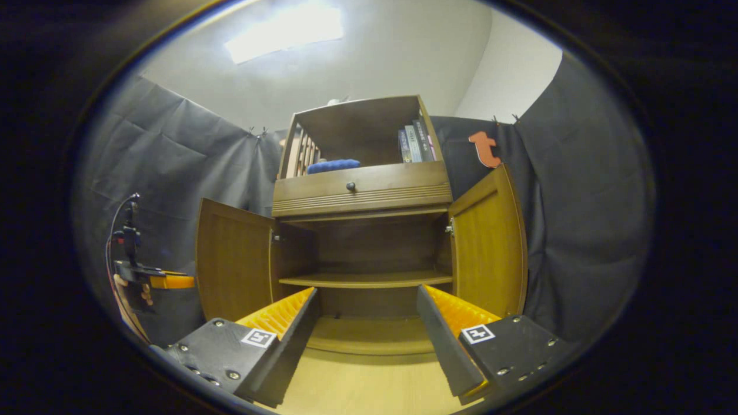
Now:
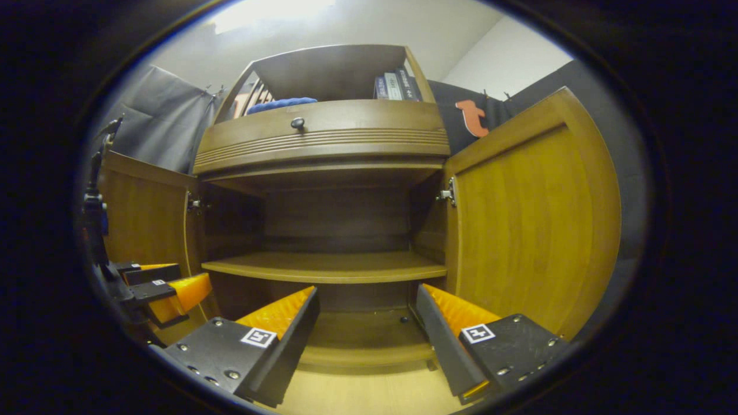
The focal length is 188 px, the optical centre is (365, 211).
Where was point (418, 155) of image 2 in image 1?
[430, 204]
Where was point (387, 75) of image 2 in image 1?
[407, 128]
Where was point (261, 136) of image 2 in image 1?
[325, 193]
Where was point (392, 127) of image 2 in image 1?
[412, 186]
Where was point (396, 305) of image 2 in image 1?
hidden
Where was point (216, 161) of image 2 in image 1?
[292, 209]
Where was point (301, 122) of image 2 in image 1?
[352, 184]
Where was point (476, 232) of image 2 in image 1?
[464, 252]
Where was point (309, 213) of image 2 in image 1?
[355, 243]
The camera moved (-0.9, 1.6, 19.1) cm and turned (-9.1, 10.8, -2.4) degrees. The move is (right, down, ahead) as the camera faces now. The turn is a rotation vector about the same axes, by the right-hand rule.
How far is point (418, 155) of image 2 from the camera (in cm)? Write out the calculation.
Match in image 1: (430, 204)
Lens distortion: too large to triangulate
Estimated depth ≈ 29.9 cm
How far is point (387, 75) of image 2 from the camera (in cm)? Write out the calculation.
Match in image 1: (407, 128)
Lens distortion: too large to triangulate
Estimated depth ≈ 47.1 cm
